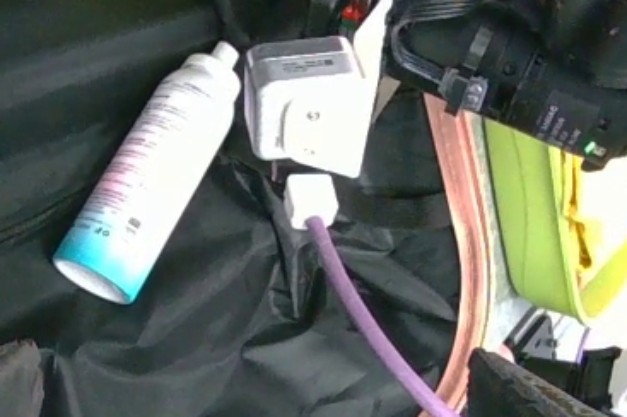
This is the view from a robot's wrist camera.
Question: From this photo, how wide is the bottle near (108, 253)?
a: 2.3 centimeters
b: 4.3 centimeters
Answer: b: 4.3 centimeters

